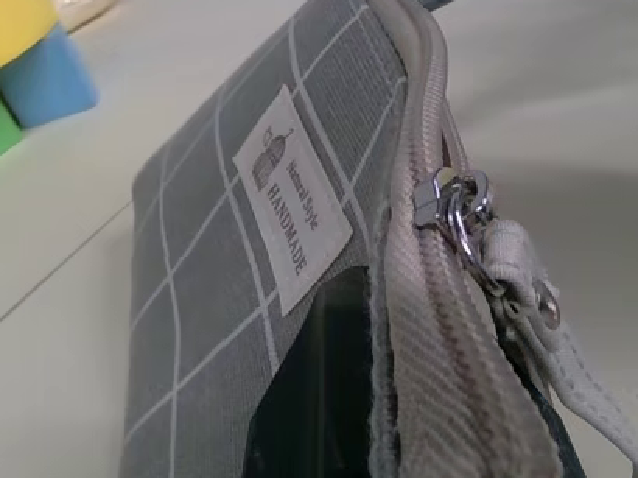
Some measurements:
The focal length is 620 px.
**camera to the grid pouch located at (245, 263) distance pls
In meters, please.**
I'd estimate 0.149 m.

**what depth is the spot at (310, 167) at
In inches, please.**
5.4 in or so.

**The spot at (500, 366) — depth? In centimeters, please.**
The depth is 6.1 cm.

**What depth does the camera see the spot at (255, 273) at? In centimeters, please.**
Roughly 14.3 cm.

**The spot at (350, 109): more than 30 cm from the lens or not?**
no

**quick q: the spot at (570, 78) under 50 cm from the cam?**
yes

